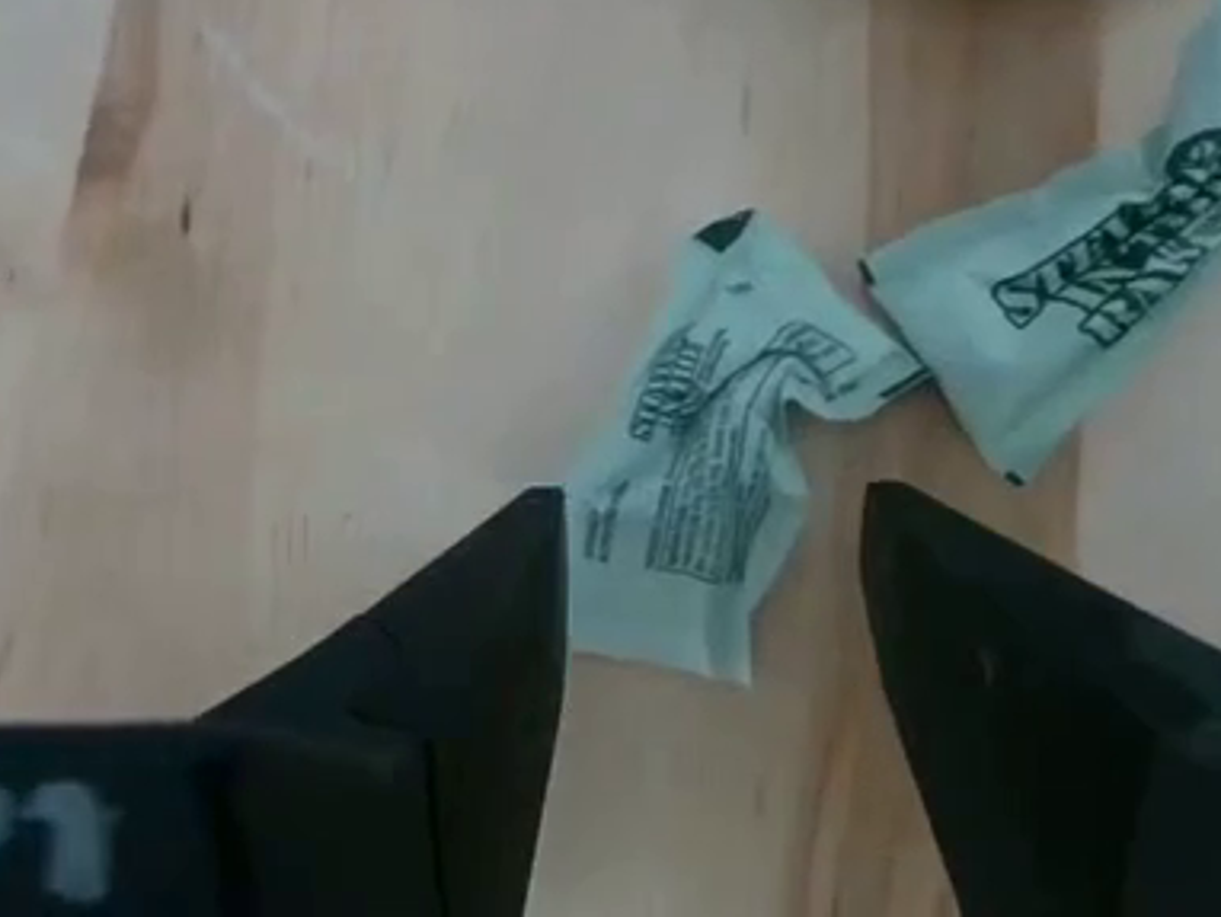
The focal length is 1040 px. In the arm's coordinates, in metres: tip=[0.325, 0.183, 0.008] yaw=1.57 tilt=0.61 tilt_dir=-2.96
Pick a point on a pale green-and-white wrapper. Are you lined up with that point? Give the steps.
Pale green-and-white wrapper: at (682, 484)
Going straight down, the gripper lands at: (726, 533)
Gap right in the picture ≈ -0.005 m
Gap up in the picture ≈ 0.005 m
Picture right, in the arm's axes = (cos(yaw), sin(yaw)) = (cos(1.57), sin(1.57)) = (0.001, 1.000)
Picture up, in the arm's axes = (-sin(yaw), cos(yaw)) = (-1.000, 0.001)
Move = gap right × picture right + gap up × picture up = -0.005 × (0.001, 1.000) + 0.005 × (-1.000, 0.001) = (-0.005, -0.005) m
Target = tip + move = (0.325, 0.183) + (-0.005, -0.005) = (0.320, 0.178) m
Length of the move = √((-0.005)² + (-0.005)²) = 0.007 m
Lined up (within 0.02 m)? 0.007 < 0.02, so yes
